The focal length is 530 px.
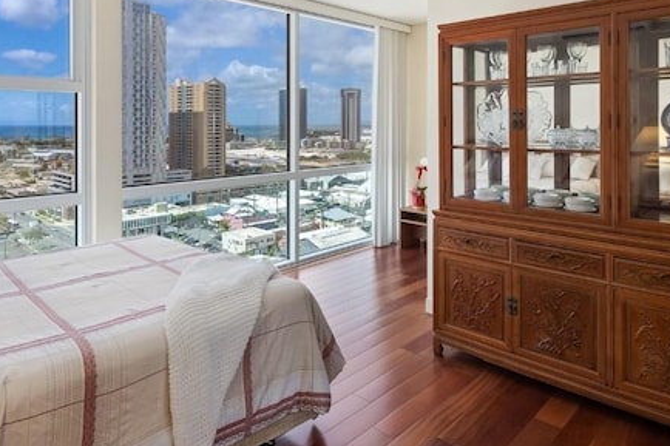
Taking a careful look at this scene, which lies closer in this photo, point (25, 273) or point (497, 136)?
point (25, 273)

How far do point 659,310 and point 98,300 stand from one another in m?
2.30

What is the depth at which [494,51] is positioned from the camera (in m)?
2.94

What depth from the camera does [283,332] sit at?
2076 mm

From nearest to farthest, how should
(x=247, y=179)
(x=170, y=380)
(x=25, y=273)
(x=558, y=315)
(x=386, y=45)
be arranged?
(x=170, y=380) → (x=25, y=273) → (x=558, y=315) → (x=247, y=179) → (x=386, y=45)

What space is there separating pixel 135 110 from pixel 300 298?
226 centimetres

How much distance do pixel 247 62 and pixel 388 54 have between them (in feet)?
5.86

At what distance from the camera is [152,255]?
8.44ft

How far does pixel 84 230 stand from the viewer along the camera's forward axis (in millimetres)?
3366

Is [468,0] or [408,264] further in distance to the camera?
[408,264]

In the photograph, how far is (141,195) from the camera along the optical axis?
374 centimetres

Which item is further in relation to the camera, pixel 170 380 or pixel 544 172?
pixel 544 172

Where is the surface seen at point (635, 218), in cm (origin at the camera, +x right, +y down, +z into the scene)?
(134, -2, 252)

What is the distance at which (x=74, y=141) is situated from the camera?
3.30 metres

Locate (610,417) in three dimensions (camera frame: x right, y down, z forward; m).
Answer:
(1.26, 0.89, 2.58)

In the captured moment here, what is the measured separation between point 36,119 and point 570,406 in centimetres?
336

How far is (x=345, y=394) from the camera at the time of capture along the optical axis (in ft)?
8.93

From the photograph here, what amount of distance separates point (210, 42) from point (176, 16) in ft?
1.18

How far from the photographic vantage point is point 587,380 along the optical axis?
261cm

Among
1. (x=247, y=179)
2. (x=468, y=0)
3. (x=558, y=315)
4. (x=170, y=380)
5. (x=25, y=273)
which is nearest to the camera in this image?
(x=170, y=380)

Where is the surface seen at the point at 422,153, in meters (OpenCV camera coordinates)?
(0.97, -0.79, 6.10)

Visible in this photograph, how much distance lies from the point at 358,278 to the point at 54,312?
3.19 m

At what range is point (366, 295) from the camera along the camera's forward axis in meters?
4.29
